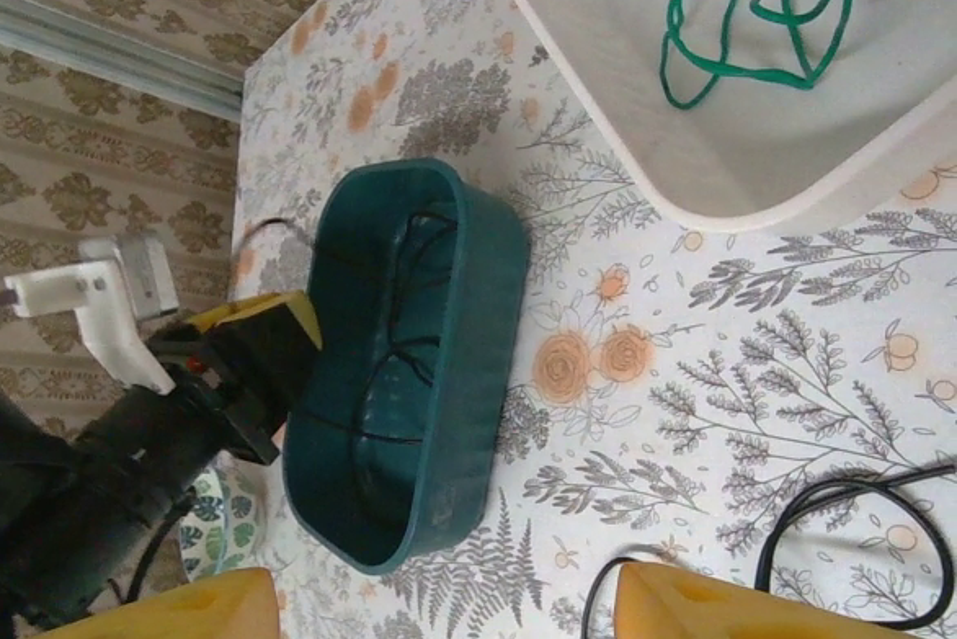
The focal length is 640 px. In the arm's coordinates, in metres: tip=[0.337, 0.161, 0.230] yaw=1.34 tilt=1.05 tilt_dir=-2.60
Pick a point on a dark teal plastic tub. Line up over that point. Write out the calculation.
Dark teal plastic tub: pixel (386, 502)
Going straight down, the gripper lands at: (910, 531)
Error right in the picture ≈ -0.314 m
Error up in the picture ≈ 0.016 m
Picture right, in the arm's axes = (cos(yaw), sin(yaw)) = (cos(1.34), sin(1.34)) = (0.229, 0.973)
Picture up, in the arm's axes = (-sin(yaw), cos(yaw)) = (-0.973, 0.229)
Move = error right · picture right + error up · picture up = -0.314 · (0.229, 0.973) + 0.016 · (-0.973, 0.229) = (-0.087, -0.302) m
Target = tip + move = (0.337, 0.161) + (-0.087, -0.302) = (0.250, -0.141) m
Distance to move = √((-0.087)² + (-0.302)²) = 0.314 m
Lined up to begin with (within 0.02 m)? 0.314 ≥ 0.02, so no
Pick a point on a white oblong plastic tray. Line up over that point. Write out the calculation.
White oblong plastic tray: pixel (763, 157)
Going straight down, the gripper lands at: (910, 531)
Error right in the picture ≈ -0.027 m
Error up in the picture ≈ 0.158 m
Picture right, in the arm's axes = (cos(yaw), sin(yaw)) = (cos(1.34), sin(1.34)) = (0.229, 0.973)
Picture up, in the arm's axes = (-sin(yaw), cos(yaw)) = (-0.973, 0.229)
Move = error right · picture right + error up · picture up = -0.027 · (0.229, 0.973) + 0.158 · (-0.973, 0.229) = (-0.160, 0.010) m
Target = tip + move = (0.337, 0.161) + (-0.160, 0.010) = (0.177, 0.171) m
Distance to move = √((-0.160)² + 0.010²) = 0.160 m
Lined up to begin with (within 0.02 m)? 0.160 ≥ 0.02, so no
